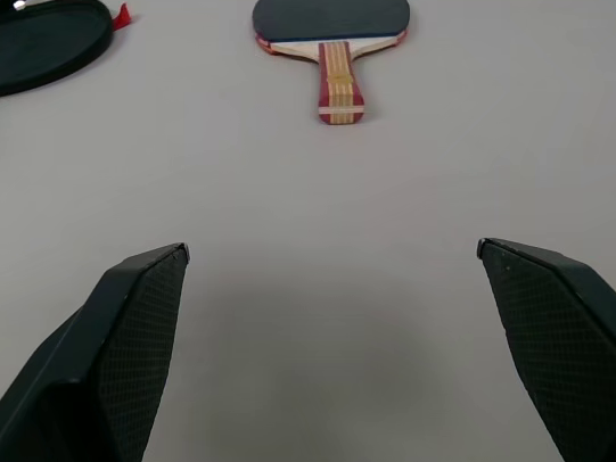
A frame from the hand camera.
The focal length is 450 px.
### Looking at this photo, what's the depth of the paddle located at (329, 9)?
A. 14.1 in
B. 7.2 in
A

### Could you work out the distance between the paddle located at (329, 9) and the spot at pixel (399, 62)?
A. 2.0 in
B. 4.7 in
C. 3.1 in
C

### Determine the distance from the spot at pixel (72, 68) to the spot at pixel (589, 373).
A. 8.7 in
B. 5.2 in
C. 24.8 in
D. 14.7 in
D

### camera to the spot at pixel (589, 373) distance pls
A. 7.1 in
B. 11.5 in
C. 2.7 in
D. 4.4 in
C

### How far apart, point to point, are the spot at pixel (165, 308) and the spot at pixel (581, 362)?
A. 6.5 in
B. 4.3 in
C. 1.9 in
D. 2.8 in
D

